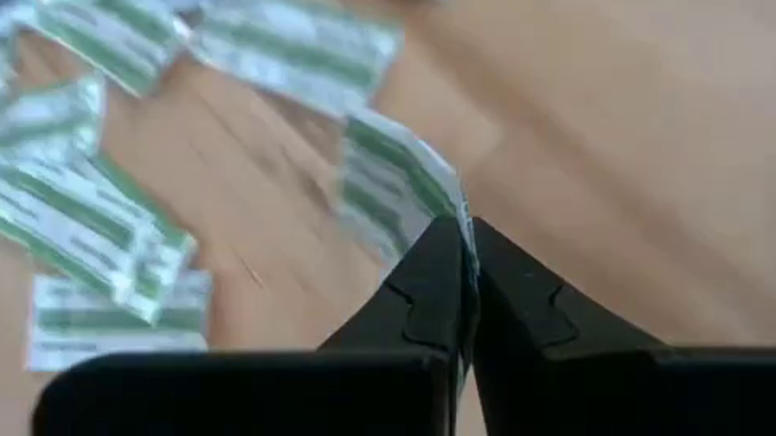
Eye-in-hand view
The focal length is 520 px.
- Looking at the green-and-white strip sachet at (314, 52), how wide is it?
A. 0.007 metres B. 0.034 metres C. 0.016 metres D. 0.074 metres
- B. 0.034 metres
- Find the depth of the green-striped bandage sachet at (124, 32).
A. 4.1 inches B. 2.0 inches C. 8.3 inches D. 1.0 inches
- C. 8.3 inches
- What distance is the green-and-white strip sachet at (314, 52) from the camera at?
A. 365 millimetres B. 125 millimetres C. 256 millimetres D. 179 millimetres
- D. 179 millimetres
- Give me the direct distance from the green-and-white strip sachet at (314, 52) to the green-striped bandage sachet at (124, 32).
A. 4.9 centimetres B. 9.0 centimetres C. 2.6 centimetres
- B. 9.0 centimetres
